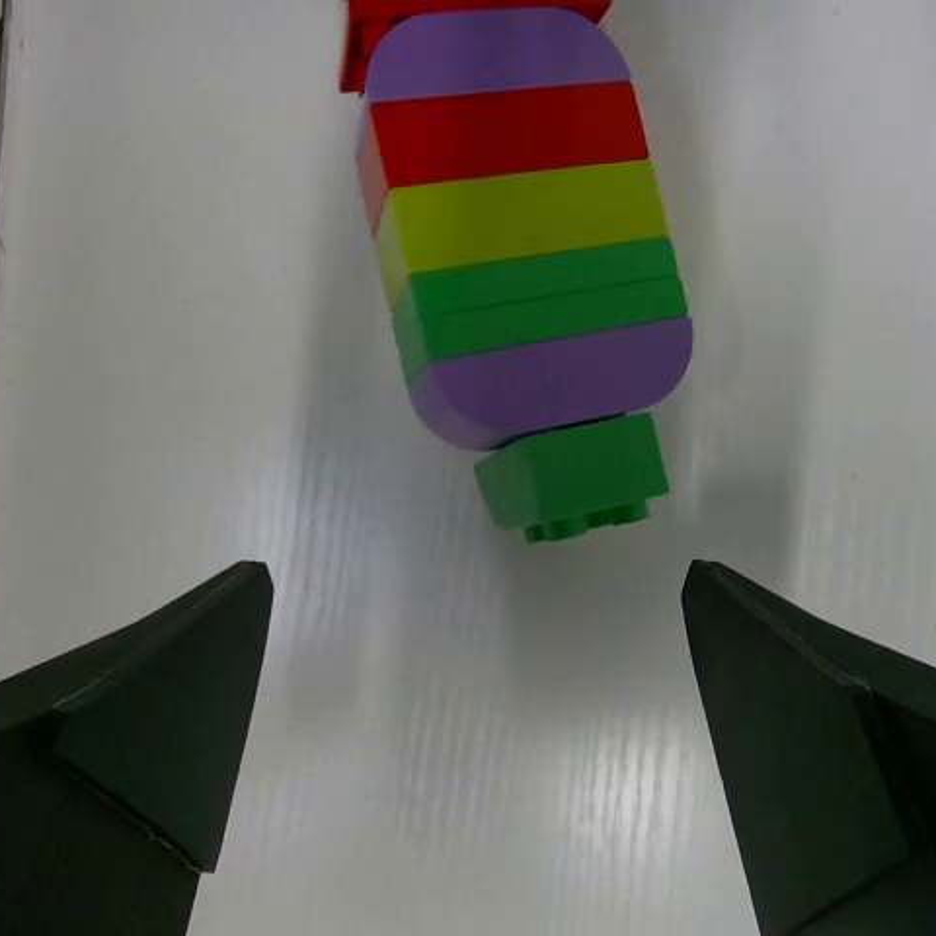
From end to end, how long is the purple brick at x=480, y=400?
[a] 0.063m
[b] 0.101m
a
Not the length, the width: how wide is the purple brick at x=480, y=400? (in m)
0.018m
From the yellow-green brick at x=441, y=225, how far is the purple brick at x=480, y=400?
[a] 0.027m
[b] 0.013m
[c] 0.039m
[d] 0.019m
c
